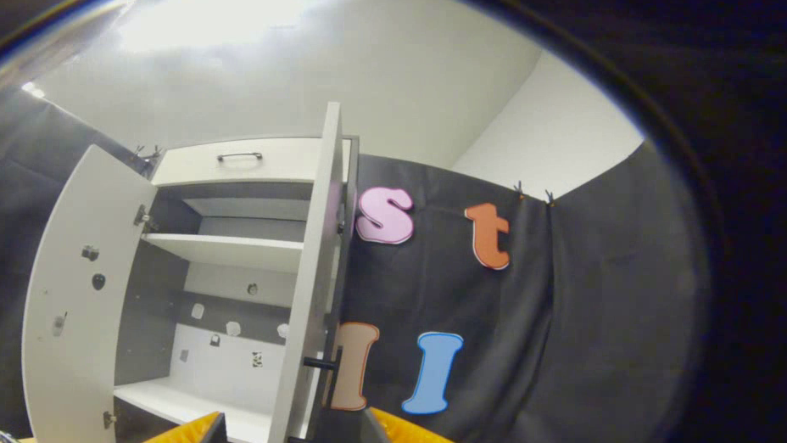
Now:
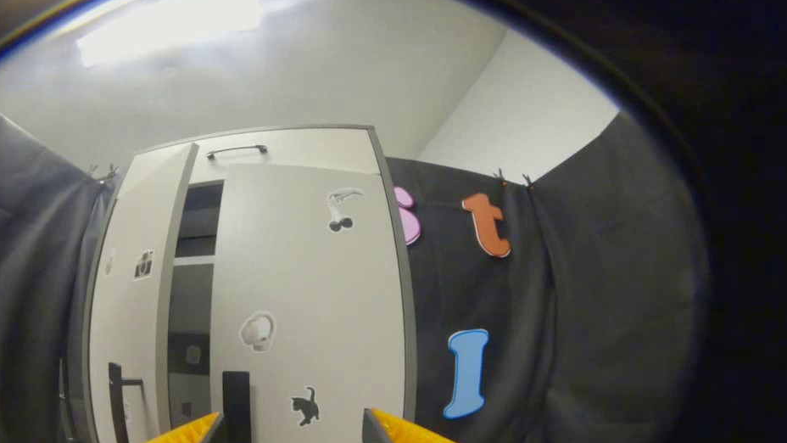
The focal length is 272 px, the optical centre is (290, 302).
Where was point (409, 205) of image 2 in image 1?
[407, 207]
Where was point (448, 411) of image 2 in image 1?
[406, 406]
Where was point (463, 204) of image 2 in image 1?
[466, 212]
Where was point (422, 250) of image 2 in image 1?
[410, 251]
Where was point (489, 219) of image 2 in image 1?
[492, 230]
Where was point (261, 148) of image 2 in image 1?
[257, 155]
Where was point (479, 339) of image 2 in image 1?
[452, 344]
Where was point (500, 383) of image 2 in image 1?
[469, 390]
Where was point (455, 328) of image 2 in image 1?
[427, 329]
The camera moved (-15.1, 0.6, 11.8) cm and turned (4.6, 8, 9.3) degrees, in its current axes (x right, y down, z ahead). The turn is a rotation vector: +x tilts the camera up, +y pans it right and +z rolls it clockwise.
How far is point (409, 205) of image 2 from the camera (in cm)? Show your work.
Match in image 1: (407, 207)
Lens distortion: too large to triangulate
Depth by eye ≈ 73.1 cm
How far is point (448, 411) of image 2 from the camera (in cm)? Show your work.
Match in image 1: (406, 406)
Lens distortion: too large to triangulate
Depth by eye ≈ 68.5 cm
